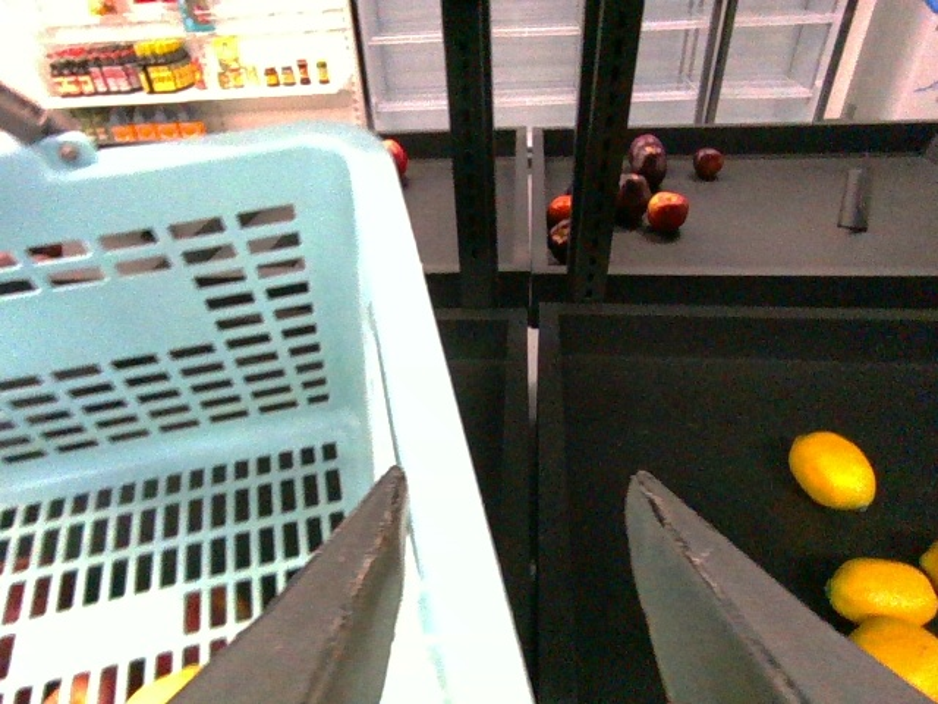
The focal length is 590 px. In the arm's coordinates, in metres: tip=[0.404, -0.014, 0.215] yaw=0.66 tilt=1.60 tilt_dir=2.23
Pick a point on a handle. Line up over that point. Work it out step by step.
Handle: pixel (27, 121)
Spot straight below the gripper: (517, 691)
Error right in the picture ~ -0.176 m
Error up in the picture ~ 0.158 m
Picture right, in the arm's axes = (cos(yaw), sin(yaw)) = (cos(0.66), sin(0.66)) = (0.790, 0.613)
Picture up, in the arm's axes = (-sin(yaw), cos(yaw)) = (-0.613, 0.790)
Move = error right * picture right + error up * picture up = -0.176 * (0.790, 0.613) + 0.158 * (-0.613, 0.790) = (-0.236, 0.017) m
New position = tip + move = (0.404, -0.014) + (-0.236, 0.017) = (0.168, 0.003) m
Distance to move = sqrt((-0.236)**2 + 0.017**2) = 0.237 m
Already lined up (within 0.02 m)? 0.237 >= 0.02, so no
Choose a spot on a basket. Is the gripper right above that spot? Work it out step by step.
Basket: pixel (223, 358)
Spot straight below the gripper: (517, 691)
Error right in the picture ~ -0.152 m
Error up in the picture ~ 0.209 m
Picture right, in the arm's axes = (cos(yaw), sin(yaw)) = (cos(0.66), sin(0.66)) = (0.790, 0.613)
Picture up, in the arm's axes = (-sin(yaw), cos(yaw)) = (-0.613, 0.790)
Move = error right * picture right + error up * picture up = -0.152 * (0.790, 0.613) + 0.209 * (-0.613, 0.790) = (-0.248, 0.072) m
New position = tip + move = (0.404, -0.014) + (-0.248, 0.072) = (0.156, 0.058) m
Distance to move = sqrt((-0.248)**2 + 0.072**2) = 0.258 m
Lined up (within 0.02 m)? 0.258 >= 0.02, so no
